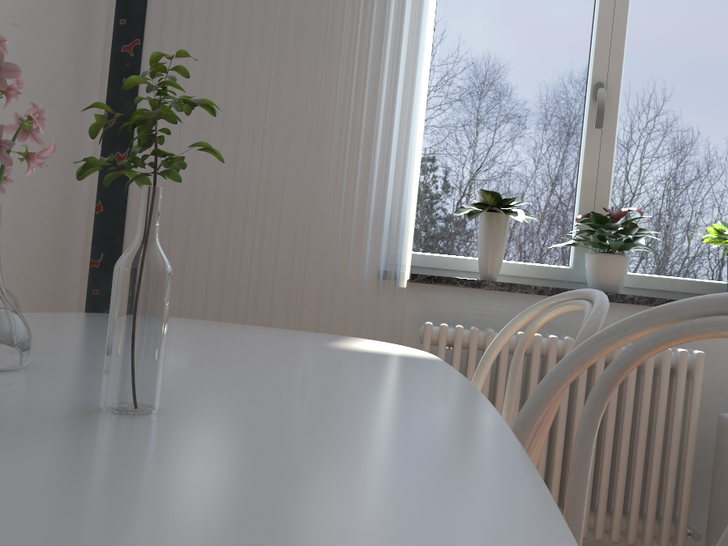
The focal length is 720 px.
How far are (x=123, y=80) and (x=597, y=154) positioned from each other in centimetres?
177

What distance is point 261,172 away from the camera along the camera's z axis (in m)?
2.52

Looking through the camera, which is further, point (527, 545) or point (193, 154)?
point (193, 154)

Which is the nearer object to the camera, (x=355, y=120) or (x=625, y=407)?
(x=625, y=407)

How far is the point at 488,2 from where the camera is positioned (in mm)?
2764

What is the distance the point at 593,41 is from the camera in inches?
106

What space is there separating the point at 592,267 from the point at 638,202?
0.39 metres

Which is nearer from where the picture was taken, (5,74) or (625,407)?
(5,74)

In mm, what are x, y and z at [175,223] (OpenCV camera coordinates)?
(-663, -172, 2536)

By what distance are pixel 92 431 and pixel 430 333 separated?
5.99ft

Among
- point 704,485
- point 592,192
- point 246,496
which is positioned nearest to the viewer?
point 246,496

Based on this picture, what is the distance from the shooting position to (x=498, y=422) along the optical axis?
704 mm

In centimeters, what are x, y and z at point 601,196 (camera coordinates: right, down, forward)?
(88, -28, 267)

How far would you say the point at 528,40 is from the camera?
108 inches

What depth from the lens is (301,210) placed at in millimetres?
2483

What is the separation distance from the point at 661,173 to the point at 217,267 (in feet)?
5.47

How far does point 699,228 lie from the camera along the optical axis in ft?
8.73

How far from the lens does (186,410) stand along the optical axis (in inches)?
24.2

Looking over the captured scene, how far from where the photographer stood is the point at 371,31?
2.49 metres

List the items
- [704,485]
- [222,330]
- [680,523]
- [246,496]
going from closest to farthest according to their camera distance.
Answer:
[246,496] < [222,330] < [680,523] < [704,485]

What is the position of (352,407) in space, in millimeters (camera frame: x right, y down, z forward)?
(-12, 133, 709)

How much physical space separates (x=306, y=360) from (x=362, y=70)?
1656 mm

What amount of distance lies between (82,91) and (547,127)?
170 cm
